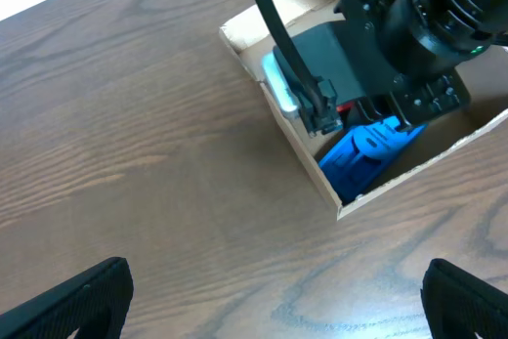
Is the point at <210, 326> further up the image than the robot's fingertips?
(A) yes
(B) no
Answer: (B) no
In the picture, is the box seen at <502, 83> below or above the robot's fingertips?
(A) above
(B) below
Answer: (A) above
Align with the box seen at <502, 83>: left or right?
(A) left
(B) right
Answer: (B) right
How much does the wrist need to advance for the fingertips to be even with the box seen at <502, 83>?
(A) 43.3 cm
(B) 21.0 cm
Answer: (B) 21.0 cm
